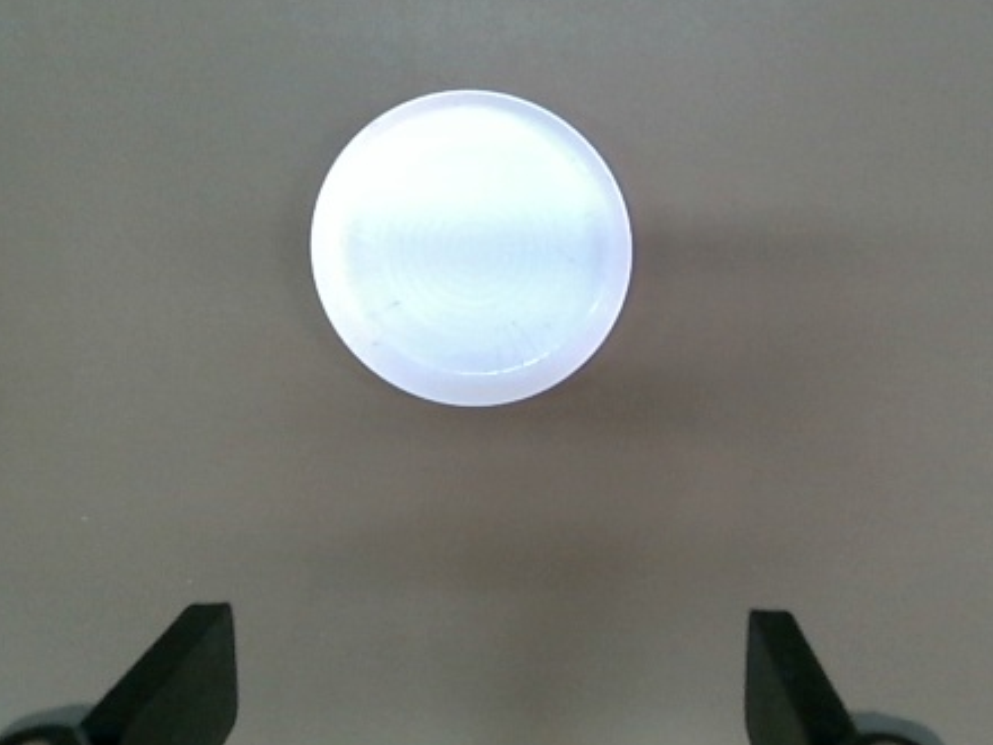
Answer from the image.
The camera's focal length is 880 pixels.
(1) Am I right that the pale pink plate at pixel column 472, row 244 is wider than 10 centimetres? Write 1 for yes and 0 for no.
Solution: 1
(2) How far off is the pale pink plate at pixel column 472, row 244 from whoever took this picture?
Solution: 51.3 centimetres.
